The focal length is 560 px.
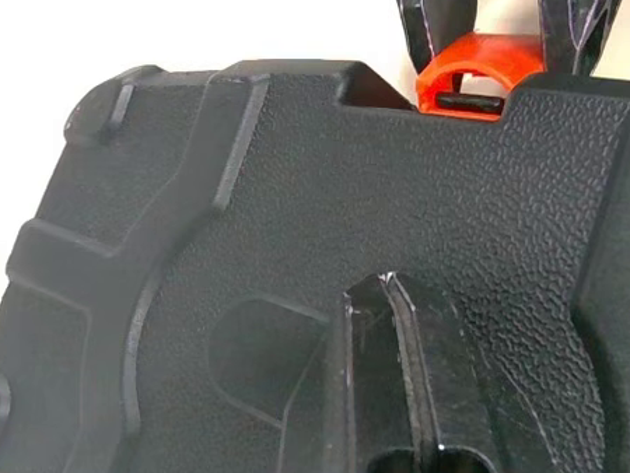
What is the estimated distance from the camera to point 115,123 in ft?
0.514

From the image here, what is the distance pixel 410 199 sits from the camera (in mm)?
100

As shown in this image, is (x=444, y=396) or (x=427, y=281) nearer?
(x=444, y=396)

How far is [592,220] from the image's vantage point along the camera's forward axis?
84 millimetres

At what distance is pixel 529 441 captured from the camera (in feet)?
0.210

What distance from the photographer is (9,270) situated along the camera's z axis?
164mm

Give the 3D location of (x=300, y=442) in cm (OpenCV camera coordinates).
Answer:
(-0.2, 2.3, 6.2)

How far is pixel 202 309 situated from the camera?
0.391ft

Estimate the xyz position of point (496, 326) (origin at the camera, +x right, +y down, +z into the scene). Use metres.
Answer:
(0.028, 0.014, 0.084)

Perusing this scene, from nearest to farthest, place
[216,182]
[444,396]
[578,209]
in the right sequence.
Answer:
[444,396] → [578,209] → [216,182]

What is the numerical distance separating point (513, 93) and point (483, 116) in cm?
3.1

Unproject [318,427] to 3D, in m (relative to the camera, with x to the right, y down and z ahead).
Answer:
(0.000, 0.022, 0.062)

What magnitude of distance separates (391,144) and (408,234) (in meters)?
0.019

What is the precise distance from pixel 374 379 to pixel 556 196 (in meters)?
0.046

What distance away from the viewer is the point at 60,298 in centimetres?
14.8

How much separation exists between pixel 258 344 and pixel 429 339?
0.139ft

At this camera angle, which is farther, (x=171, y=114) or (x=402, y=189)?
(x=171, y=114)

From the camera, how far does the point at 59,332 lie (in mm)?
145

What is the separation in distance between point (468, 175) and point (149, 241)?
0.077 m

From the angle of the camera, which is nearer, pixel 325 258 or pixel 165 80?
pixel 325 258

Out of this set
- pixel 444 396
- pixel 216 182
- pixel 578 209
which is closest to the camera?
pixel 444 396

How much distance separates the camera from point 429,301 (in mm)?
89

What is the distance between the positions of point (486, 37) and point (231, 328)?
0.289 ft
